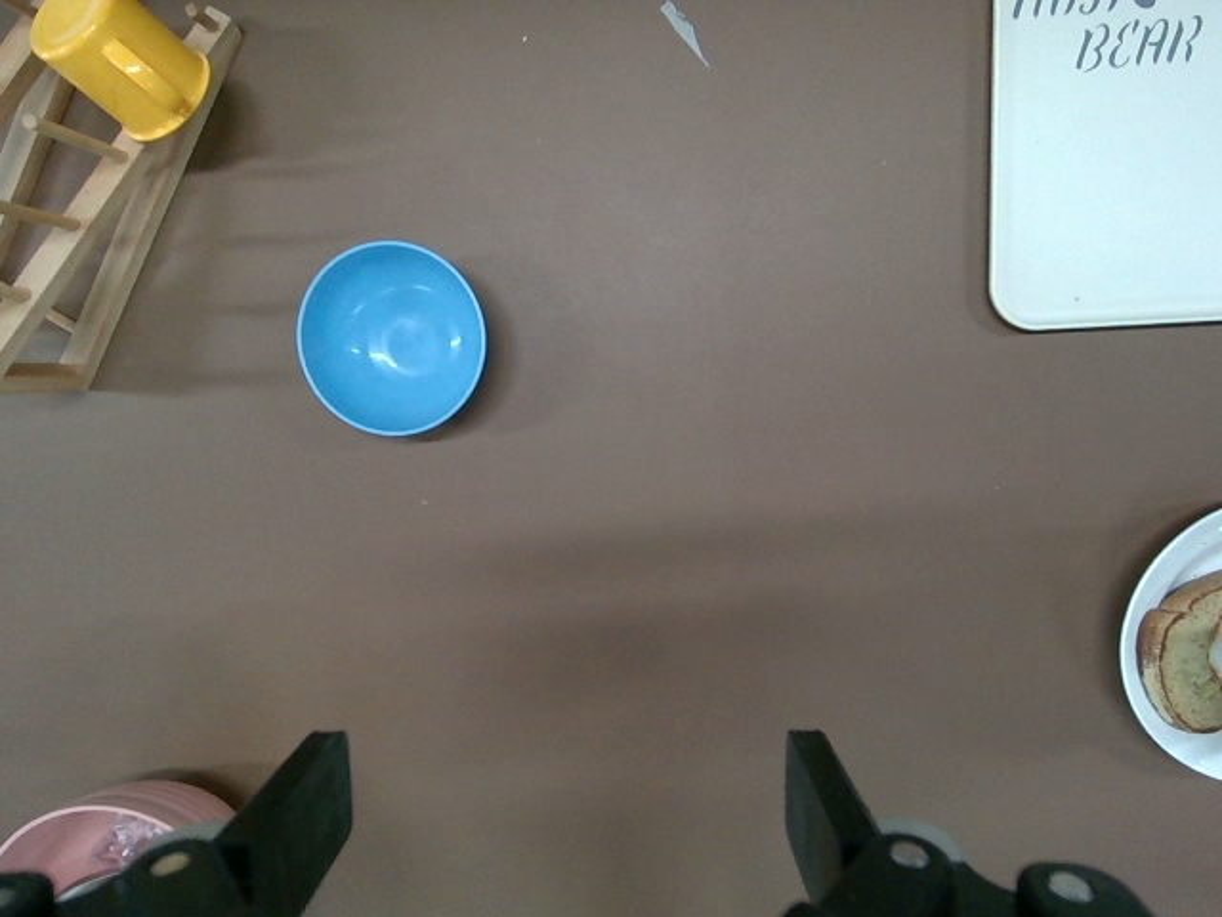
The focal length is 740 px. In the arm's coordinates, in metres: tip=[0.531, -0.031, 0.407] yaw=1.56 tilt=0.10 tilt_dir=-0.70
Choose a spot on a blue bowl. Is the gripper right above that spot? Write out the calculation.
Blue bowl: pixel (392, 335)
Going straight down, the gripper lands at: (637, 460)
Offset right in the picture ~ -0.182 m
Offset up in the picture ~ 0.098 m
Picture right, in the arm's axes = (cos(yaw), sin(yaw)) = (cos(1.56), sin(1.56)) = (0.011, 1.000)
Picture up, in the arm's axes = (-sin(yaw), cos(yaw)) = (-1.000, 0.011)
Move = offset right * picture right + offset up * picture up = -0.182 * (0.011, 1.000) + 0.098 * (-1.000, 0.011) = (-0.100, -0.181) m
New position = tip + move = (0.531, -0.031) + (-0.100, -0.181) = (0.431, -0.212) m
Length of the move = sqrt((-0.100)**2 + (-0.181)**2) = 0.207 m
Lined up (within 0.02 m)? 0.207 >= 0.02, so no
